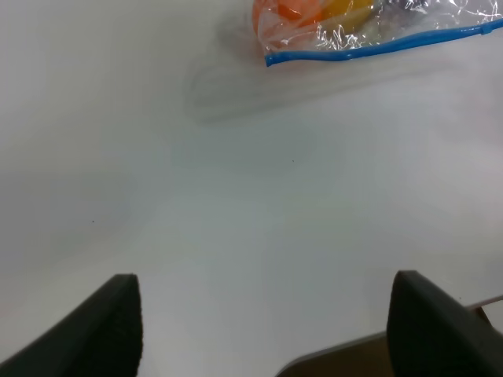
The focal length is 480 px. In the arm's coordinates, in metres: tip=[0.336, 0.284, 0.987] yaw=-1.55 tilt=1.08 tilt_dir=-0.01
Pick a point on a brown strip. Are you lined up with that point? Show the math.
Brown strip: pixel (338, 357)
Going straight down, the gripper lands: below the picture
Offset right in the picture: about 0.075 m
Offset up in the picture: about 0.074 m
Picture right, in the arm's axes = (cos(yaw), sin(yaw)) = (cos(-1.55), sin(-1.55)) = (0.021, -1.000)
Picture up, in the arm's axes = (-sin(yaw), cos(yaw)) = (1.000, 0.021)
Move = offset right * picture right + offset up * picture up = 0.075 * (0.021, -1.000) + 0.074 * (1.000, 0.021) = (0.076, -0.073) m
New position = tip + move = (0.336, 0.284) + (0.076, -0.073) = (0.412, 0.211) m
Length of the move = sqrt(0.076^2 + (-0.073)^2) = 0.105 m
Lined up (within 0.02 m)? 0.105 >= 0.02, so no
